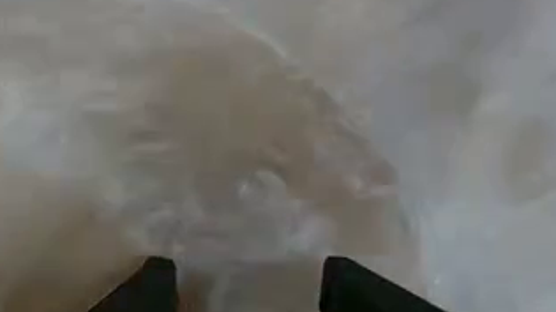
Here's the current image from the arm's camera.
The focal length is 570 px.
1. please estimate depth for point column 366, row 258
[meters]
0.12 metres
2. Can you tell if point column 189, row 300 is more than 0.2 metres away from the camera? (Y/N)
N
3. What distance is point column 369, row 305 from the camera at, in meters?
0.09 metres
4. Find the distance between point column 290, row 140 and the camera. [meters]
0.11 metres
